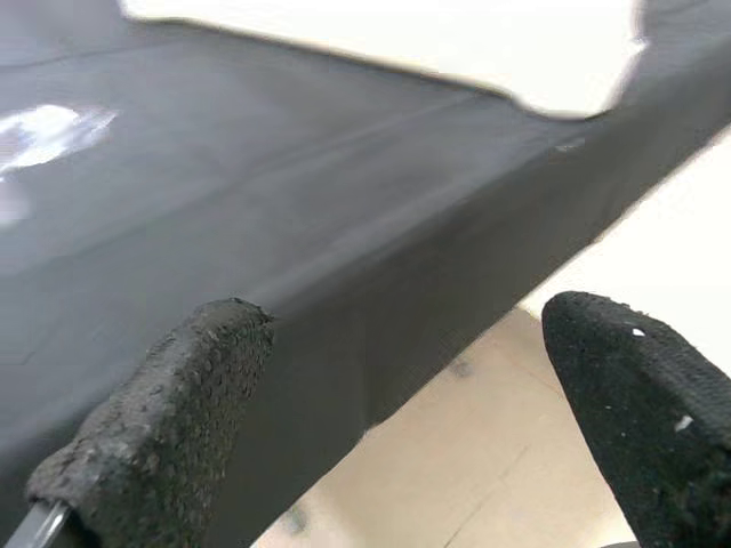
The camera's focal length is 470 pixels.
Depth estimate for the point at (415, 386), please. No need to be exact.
276 mm
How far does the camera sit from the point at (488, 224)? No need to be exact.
248 mm
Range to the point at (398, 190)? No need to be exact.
235 mm
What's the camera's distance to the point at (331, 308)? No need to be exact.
196 mm
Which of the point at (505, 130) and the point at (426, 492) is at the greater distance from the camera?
The point at (426, 492)
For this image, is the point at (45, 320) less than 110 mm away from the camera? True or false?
False
